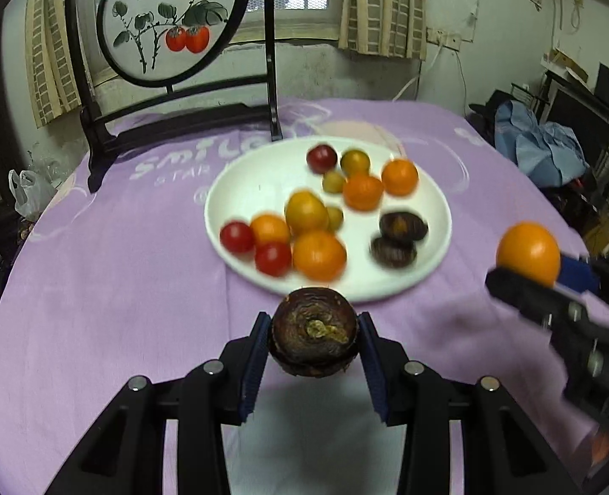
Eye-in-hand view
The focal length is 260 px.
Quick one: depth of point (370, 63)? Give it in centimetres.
85.3 cm

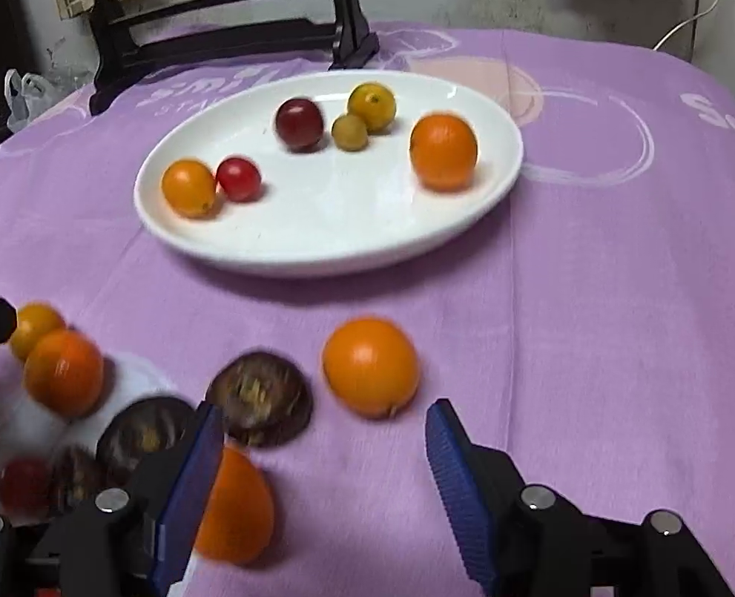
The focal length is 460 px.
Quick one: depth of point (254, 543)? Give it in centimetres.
12.8 cm

